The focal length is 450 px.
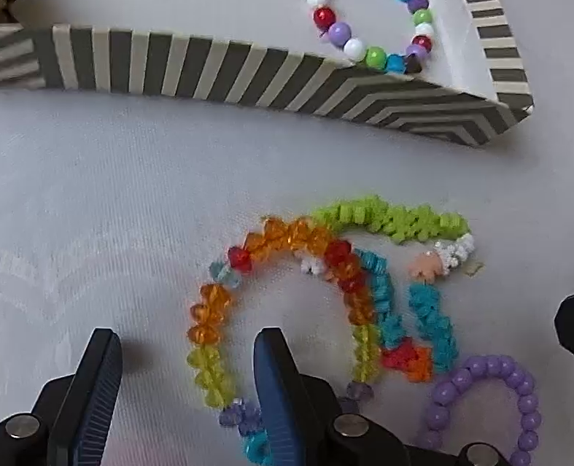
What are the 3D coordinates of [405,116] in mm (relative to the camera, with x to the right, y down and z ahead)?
(46, -43, 161)

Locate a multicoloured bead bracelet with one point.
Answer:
(369,10)

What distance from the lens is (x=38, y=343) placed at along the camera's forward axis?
4.43 inches

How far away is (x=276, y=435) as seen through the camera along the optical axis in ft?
0.302

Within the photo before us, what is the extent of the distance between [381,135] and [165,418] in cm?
12.8

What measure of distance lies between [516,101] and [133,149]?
6.00 inches

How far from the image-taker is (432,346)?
0.153 meters

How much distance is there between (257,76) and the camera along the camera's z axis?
132mm

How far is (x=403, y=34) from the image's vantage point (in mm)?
191

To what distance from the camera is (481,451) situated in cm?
7.5

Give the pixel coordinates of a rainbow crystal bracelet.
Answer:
[210,321]

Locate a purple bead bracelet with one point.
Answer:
(486, 399)

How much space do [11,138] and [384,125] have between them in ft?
0.443

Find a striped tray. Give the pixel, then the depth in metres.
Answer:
[190,72], 0.128 metres

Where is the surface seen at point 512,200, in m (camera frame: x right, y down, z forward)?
(0.108, -0.015, 0.193)

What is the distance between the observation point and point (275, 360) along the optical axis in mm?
105

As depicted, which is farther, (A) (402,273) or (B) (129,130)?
(A) (402,273)

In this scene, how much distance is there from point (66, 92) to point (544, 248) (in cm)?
21.9

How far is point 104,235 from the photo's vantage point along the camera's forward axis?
12.7 cm

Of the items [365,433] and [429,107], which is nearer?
[365,433]

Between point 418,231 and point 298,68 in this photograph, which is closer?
point 298,68
